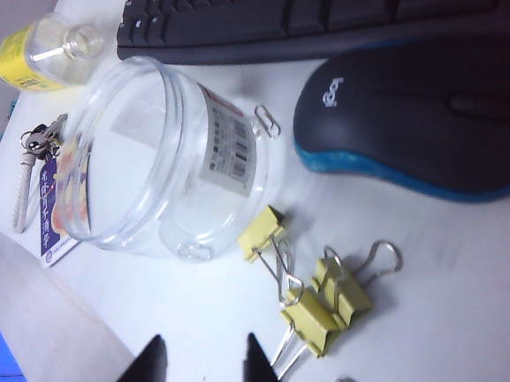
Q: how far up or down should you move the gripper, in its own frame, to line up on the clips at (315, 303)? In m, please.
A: 0.048 meters down.
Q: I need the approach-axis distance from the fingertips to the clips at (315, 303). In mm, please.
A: 55 millimeters.
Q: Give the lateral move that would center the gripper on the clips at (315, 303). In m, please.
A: 0.037 meters to the right.
